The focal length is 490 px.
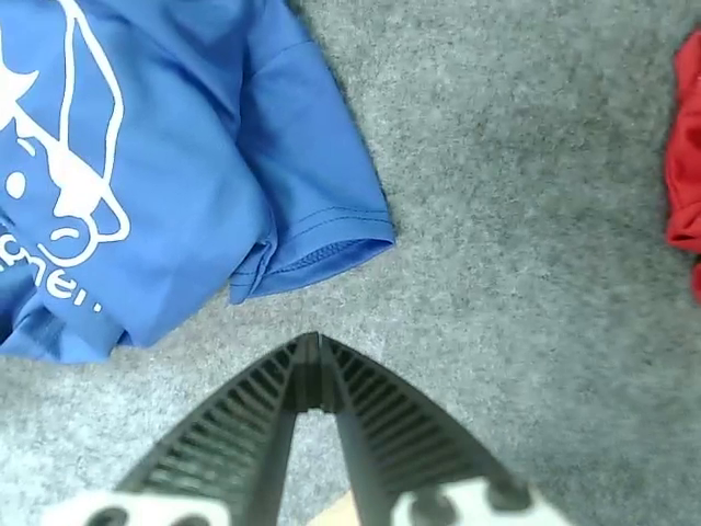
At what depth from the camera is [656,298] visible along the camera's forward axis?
9.34 inches

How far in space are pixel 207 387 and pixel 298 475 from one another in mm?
66

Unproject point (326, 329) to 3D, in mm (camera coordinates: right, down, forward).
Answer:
(-11, 33, 251)

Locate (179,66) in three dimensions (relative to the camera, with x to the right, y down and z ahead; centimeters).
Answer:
(-6.9, -8.0, 20.1)

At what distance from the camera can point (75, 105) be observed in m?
0.194

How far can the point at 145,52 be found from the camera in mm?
195

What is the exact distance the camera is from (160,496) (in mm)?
76

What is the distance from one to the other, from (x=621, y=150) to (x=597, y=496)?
17.1 cm

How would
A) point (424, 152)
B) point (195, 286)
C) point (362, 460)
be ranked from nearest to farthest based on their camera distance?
1. point (362, 460)
2. point (195, 286)
3. point (424, 152)

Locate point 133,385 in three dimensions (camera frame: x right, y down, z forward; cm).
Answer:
(-11.6, 6.4, 26.6)

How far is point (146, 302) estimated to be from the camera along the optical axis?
220 mm

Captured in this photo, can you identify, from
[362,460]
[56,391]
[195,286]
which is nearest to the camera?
[362,460]

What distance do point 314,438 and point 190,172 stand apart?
0.147 metres

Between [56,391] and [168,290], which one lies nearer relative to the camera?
[168,290]

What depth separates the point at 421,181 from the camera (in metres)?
0.239

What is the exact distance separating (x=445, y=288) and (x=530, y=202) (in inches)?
2.27

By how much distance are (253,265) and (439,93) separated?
118mm

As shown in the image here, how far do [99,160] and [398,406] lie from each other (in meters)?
0.165

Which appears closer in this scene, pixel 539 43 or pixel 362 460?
pixel 362 460

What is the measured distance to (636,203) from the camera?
0.233 meters

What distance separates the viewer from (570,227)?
0.237 m

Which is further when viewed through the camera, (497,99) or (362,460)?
(497,99)

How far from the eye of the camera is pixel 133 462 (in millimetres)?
272
